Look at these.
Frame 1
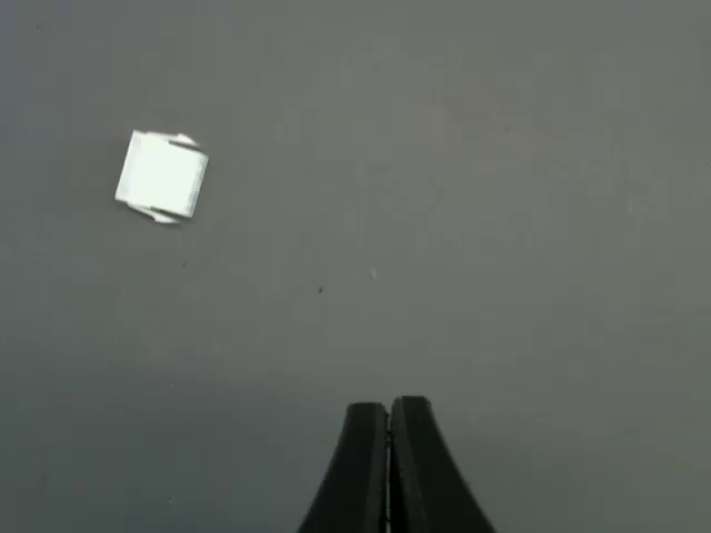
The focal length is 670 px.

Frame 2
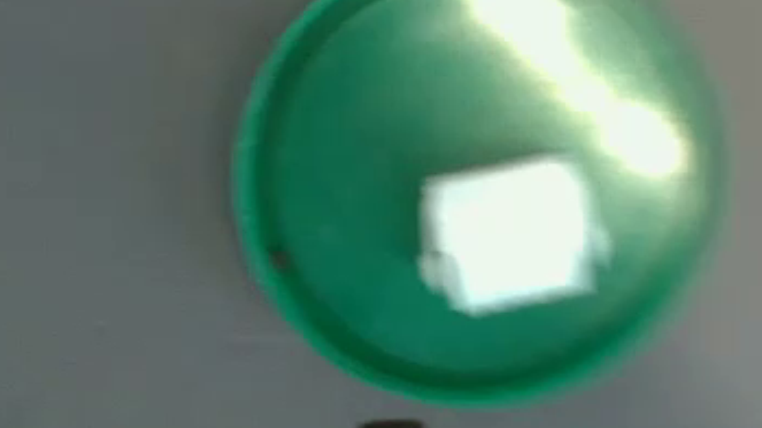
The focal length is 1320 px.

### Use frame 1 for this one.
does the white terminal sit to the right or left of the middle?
left

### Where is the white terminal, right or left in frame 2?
right

